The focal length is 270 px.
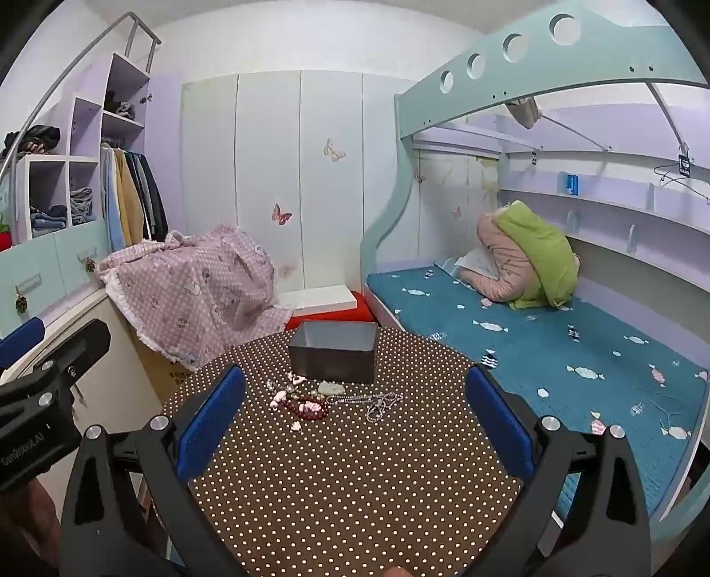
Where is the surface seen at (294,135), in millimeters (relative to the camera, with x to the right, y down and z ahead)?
(-362, -925, 1439)

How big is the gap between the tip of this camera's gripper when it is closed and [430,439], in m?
0.27

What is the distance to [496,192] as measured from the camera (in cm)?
188.2

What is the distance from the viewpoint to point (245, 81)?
1229mm

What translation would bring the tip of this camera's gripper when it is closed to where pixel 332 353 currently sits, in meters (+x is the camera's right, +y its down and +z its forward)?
(-0.036, 0.067, 0.297)

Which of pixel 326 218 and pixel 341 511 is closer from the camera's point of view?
pixel 341 511

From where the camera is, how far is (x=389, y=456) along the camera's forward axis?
29.6cm

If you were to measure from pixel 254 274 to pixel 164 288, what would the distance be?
0.54 metres

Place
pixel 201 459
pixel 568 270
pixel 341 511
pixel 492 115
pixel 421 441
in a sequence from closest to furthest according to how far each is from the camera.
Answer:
pixel 201 459
pixel 341 511
pixel 421 441
pixel 568 270
pixel 492 115

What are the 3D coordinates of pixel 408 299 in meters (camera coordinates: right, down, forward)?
(0.285, 0.056, 1.446)

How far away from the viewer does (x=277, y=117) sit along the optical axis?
1.37 meters

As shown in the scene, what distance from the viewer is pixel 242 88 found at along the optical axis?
1240 millimetres

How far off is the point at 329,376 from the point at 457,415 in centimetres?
21.7

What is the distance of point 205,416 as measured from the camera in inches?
2.91

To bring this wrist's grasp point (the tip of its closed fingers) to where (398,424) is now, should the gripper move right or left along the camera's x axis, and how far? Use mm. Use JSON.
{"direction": "right", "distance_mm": 61}

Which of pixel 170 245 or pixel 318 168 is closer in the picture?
pixel 170 245

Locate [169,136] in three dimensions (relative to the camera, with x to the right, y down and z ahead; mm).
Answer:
(-1104, -910, 1163)

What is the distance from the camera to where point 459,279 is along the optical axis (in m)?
1.69

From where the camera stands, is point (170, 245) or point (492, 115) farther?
point (492, 115)

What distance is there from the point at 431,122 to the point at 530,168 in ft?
3.16

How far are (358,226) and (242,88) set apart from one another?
1.19m

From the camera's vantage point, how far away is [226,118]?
1288mm

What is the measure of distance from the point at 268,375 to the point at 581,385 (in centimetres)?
97.7

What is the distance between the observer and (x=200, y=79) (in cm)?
113.0

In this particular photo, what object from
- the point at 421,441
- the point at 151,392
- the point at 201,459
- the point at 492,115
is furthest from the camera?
the point at 492,115

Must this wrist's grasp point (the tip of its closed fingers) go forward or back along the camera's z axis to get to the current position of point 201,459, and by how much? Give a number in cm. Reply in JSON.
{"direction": "back", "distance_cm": 6.3}

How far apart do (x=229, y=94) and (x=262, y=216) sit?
84.5 cm
